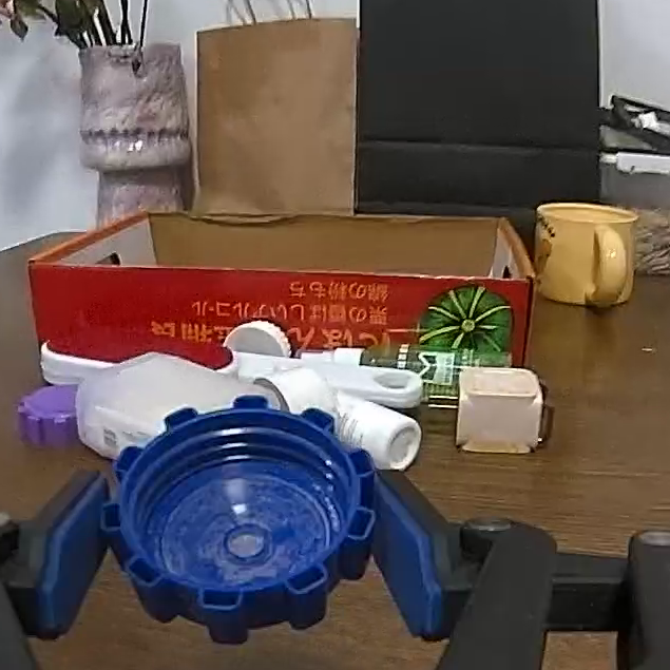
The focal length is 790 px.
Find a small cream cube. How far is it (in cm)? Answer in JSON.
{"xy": [499, 415], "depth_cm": 38.5}
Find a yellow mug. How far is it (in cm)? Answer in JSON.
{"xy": [581, 238], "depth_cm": 63.2}
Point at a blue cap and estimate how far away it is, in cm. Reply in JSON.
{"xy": [235, 519], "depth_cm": 14.2}
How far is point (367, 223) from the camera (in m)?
0.70
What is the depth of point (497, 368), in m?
0.42
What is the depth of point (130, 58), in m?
0.87
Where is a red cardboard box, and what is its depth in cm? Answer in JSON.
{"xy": [153, 276], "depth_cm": 51.1}
